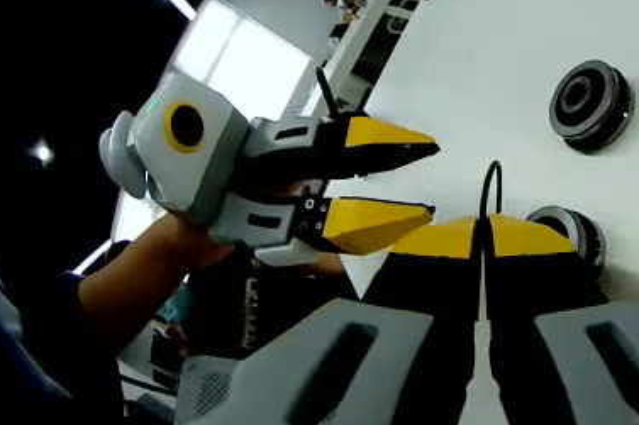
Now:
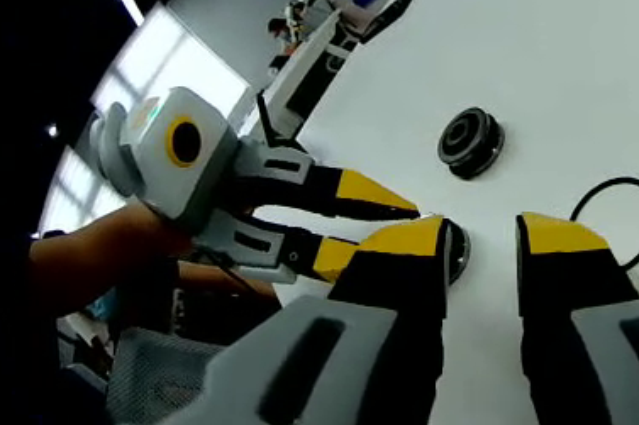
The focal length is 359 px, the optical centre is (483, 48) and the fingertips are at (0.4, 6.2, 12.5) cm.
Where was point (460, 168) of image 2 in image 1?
[583, 141]
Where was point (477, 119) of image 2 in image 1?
[600, 76]
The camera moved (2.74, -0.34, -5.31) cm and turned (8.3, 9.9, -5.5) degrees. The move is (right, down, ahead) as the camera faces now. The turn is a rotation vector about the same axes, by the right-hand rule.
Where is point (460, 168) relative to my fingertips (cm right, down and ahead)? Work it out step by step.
Same point in image 1: (583, 141)
Lens distortion: too large to triangulate
Estimated depth ≈ 20.9 cm
Right of the camera ≈ -1.4 cm
Down from the camera ≈ 7.3 cm
Offset = (right, down, depth) - fingertips = (-1.4, 7.3, 20.9) - (0.4, 6.2, 12.5) = (-1.8, 1.1, 8.4) cm
Would the fingertips close on that exact spot? no
